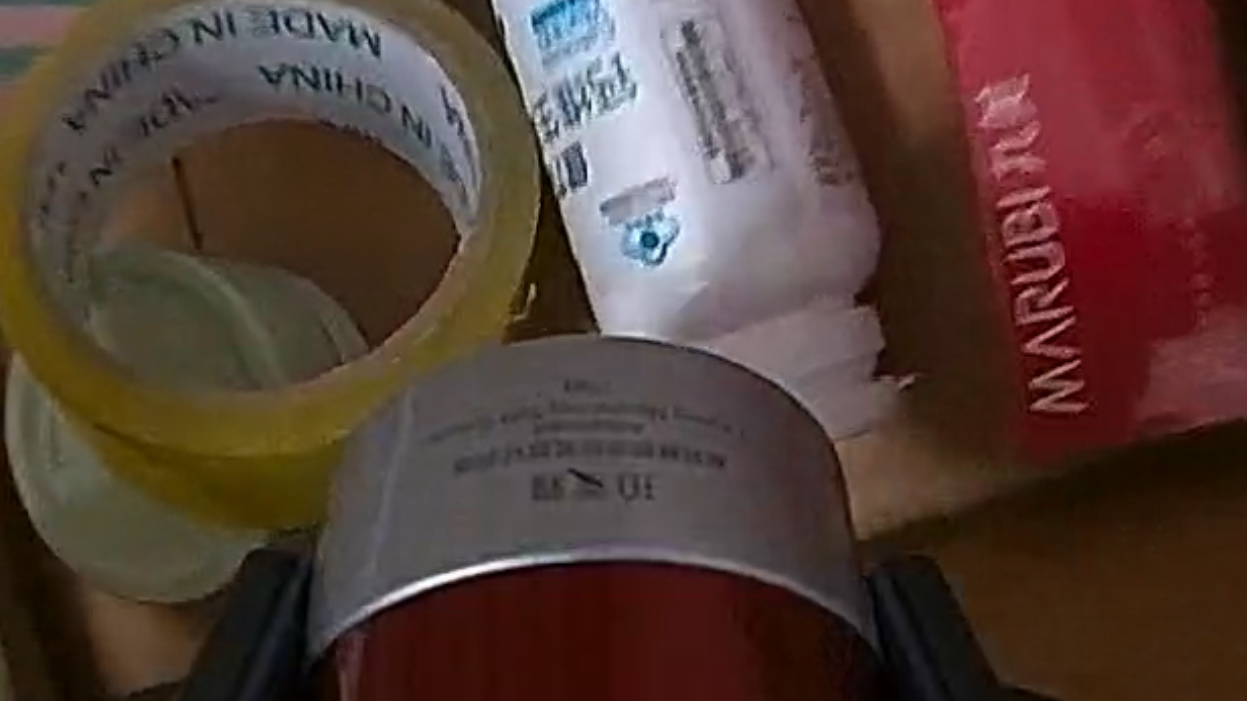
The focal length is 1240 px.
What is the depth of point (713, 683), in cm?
8.5
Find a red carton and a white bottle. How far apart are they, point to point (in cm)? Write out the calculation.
Red carton: pixel (1088, 106), depth ~ 16.4 cm
White bottle: pixel (683, 106), depth ~ 18.2 cm
Offset across the image ~ 5.7 cm
Depth offset = 18.2 - 16.4 = 1.8 cm
Distance = sqrt(offset across the image**2 + depth offset**2) = sqrt(5.7**2 + 1.8**2) = 6.0 cm
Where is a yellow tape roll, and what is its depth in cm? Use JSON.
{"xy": [258, 227], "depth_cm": 25.9}
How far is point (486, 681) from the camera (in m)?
0.09
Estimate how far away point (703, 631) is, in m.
0.09
